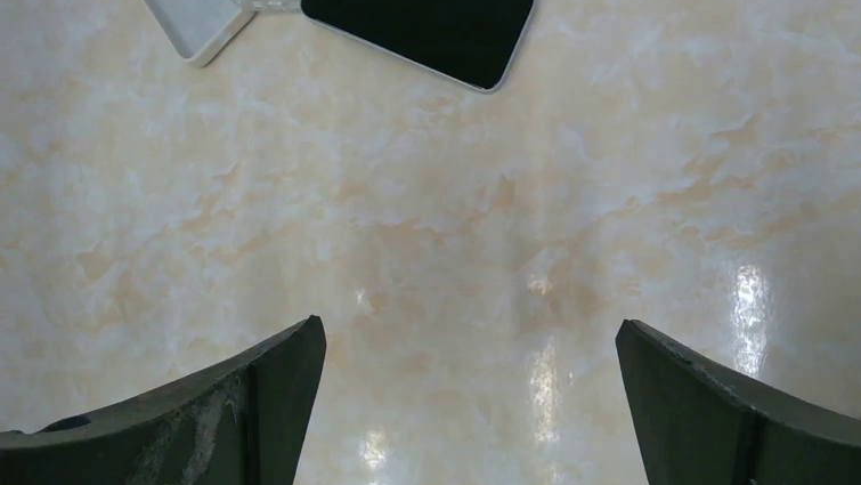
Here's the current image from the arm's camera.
[INFO] the phone seen at (x=452, y=27) lateral side: left
[INFO] the phone seen at (x=452, y=27) observed depth: 318mm
